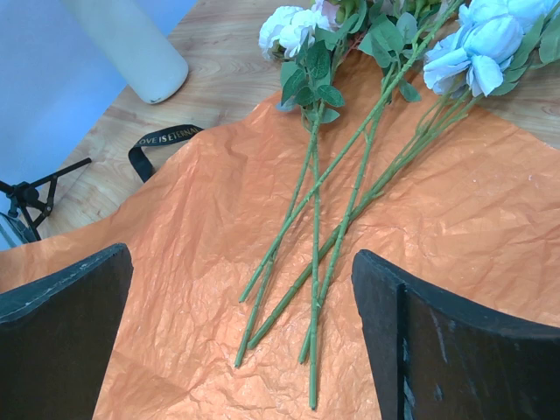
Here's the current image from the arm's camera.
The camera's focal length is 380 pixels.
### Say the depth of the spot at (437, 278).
28.4 centimetres.

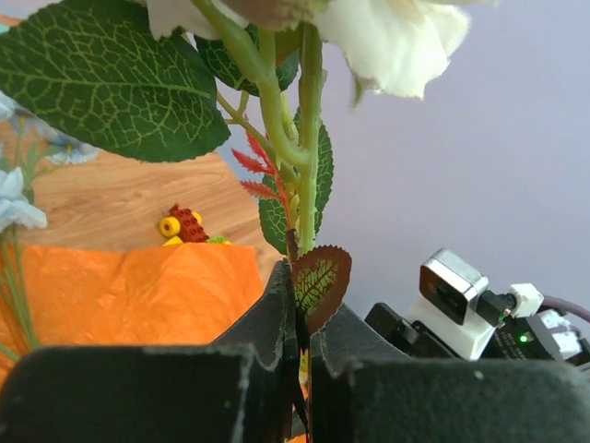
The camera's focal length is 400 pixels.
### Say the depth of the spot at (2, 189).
36.2 centimetres.

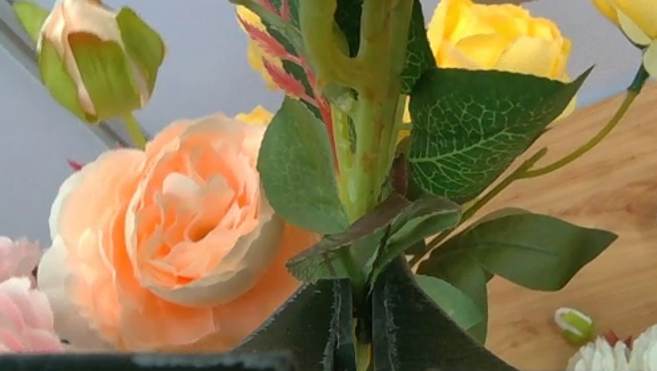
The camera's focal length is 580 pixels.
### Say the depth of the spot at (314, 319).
9.0 centimetres.

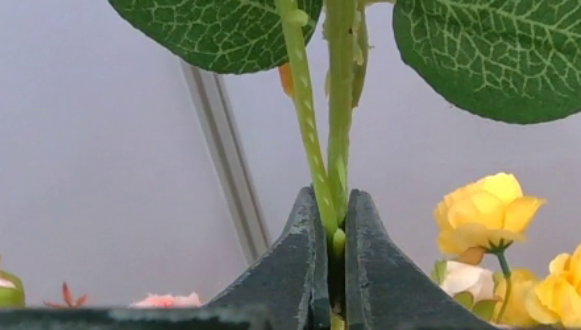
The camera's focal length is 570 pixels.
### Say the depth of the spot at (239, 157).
71.8 centimetres.

